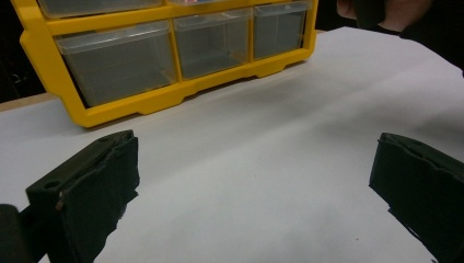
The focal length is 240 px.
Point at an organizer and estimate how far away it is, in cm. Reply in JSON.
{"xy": [123, 61], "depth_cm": 27.5}
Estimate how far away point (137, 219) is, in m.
0.182
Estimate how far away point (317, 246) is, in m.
0.160
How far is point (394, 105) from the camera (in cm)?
30.3
